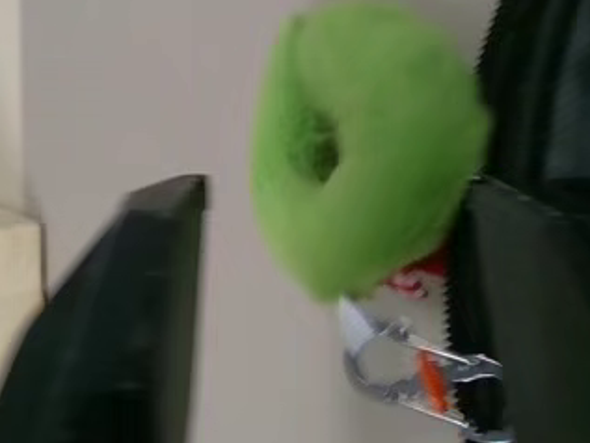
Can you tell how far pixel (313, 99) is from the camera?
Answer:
134 mm
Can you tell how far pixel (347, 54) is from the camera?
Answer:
129 mm
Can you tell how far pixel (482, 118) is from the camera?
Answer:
120 mm
